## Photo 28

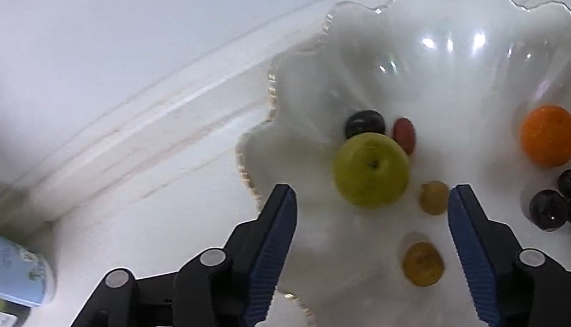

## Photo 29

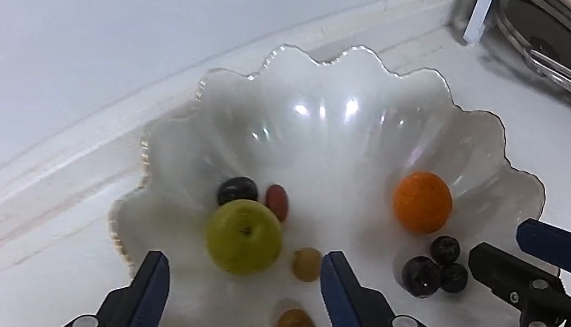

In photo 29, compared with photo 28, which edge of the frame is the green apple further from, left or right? Right
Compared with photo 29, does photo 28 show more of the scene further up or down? Down
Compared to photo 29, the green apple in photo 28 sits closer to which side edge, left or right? Right
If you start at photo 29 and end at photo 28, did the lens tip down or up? Down
